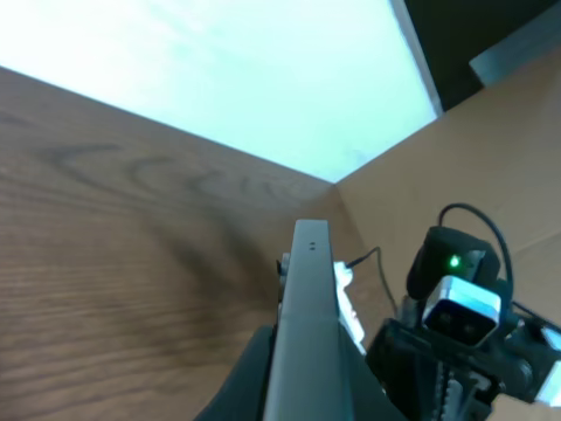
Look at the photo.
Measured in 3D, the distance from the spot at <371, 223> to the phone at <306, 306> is 105.8cm.
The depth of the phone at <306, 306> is 9.0cm.
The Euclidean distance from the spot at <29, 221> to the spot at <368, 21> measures 51.4cm.
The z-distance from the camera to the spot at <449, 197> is 100.7cm.
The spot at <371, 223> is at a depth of 111.5cm.
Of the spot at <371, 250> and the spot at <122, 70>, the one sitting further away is the spot at <371, 250>.
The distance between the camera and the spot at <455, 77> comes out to 101.2cm.
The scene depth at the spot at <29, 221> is 33.3cm.
